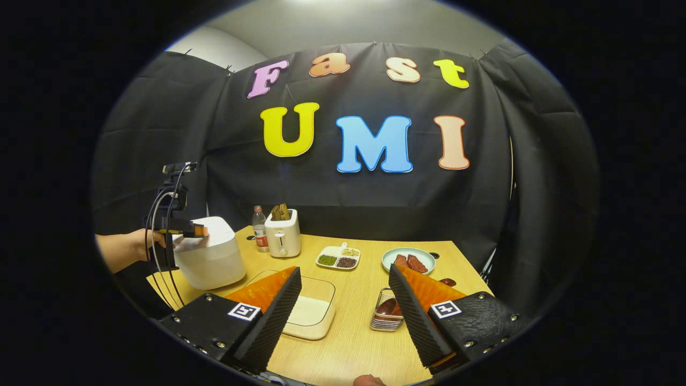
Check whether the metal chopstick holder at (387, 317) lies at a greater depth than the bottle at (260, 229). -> no
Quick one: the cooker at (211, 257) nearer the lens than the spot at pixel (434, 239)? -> yes
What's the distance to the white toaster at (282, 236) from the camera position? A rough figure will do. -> 23 in
